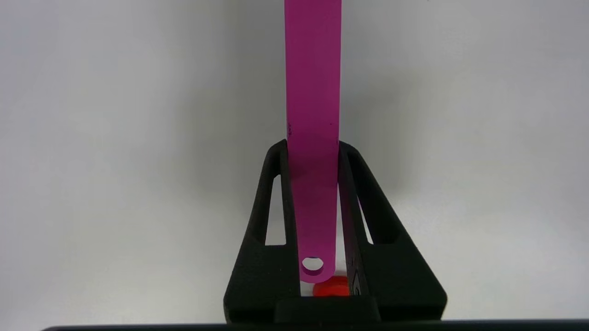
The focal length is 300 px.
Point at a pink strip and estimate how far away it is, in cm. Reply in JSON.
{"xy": [311, 15], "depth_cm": 9.6}
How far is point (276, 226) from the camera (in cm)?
15.2
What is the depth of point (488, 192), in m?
0.145
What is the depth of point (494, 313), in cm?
16.4
